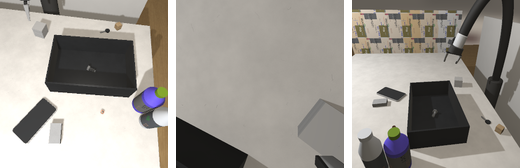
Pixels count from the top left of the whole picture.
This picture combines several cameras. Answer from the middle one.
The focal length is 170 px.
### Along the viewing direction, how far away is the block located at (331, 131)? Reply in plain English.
The block located at (331, 131) lies at roughly 16.4 centimetres from the camera.

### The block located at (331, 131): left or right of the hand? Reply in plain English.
In this image, the block located at (331, 131) sits on the gripper's right.

